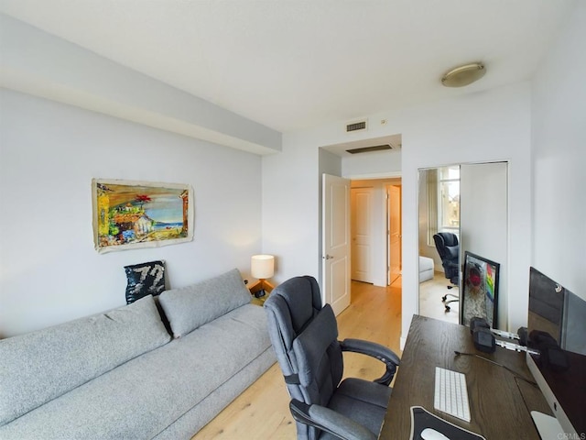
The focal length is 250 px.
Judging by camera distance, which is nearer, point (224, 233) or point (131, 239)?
point (131, 239)

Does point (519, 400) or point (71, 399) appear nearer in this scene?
point (519, 400)

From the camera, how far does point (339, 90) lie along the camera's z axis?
2229 millimetres

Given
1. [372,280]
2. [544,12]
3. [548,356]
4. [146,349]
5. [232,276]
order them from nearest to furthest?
[548,356] → [544,12] → [146,349] → [232,276] → [372,280]

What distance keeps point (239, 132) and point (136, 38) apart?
128 centimetres

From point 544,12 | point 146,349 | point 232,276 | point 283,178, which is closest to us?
point 544,12

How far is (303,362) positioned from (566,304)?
95 centimetres

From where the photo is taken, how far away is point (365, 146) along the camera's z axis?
10.2 ft

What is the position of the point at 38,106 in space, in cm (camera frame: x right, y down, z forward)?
(-177, -79, 176)

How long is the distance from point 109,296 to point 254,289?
5.38ft

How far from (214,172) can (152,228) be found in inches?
38.3

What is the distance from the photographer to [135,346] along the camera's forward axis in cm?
186

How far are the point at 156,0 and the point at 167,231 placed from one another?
1.83m

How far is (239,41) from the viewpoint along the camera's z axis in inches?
62.5

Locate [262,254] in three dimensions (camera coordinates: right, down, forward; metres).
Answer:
(-0.45, 0.50, 3.66)

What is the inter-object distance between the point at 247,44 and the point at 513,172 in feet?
7.50

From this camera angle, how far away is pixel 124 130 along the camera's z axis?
2.22 metres

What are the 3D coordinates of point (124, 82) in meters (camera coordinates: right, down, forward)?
(-1.23, -1.00, 1.85)

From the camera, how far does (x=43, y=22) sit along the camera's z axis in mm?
1418

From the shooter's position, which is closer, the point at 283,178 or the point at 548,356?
the point at 548,356

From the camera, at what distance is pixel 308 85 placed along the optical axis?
214 cm

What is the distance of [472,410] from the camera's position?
3.15 ft

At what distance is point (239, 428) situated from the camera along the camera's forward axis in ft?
5.72
